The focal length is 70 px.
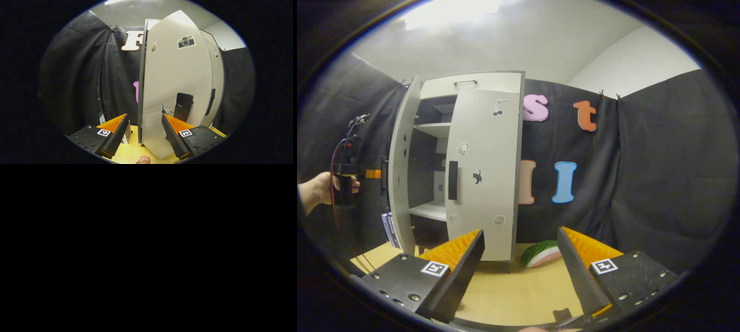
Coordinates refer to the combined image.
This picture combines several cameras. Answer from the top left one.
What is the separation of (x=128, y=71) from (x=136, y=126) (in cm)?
70.6

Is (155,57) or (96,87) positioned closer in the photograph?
(155,57)

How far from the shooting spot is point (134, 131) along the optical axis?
61.8cm

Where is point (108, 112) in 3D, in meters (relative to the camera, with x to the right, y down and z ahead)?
(-0.402, 0.349, 0.634)

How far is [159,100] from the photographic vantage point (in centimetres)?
21.2

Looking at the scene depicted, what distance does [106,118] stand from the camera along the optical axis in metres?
0.637

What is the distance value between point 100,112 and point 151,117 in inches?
27.58

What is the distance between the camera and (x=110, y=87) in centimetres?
63.7

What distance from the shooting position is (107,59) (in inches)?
24.08

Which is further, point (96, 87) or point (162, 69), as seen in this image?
point (96, 87)

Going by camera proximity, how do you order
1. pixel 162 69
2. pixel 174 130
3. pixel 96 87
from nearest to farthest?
pixel 174 130
pixel 162 69
pixel 96 87

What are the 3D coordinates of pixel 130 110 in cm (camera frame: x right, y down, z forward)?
(-16.2, 31.7, 68.4)

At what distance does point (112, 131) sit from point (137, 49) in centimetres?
69.8

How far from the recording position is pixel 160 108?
204mm

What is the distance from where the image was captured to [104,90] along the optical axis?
62.4 centimetres

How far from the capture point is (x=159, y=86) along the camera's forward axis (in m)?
0.213

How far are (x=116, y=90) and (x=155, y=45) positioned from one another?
585 millimetres
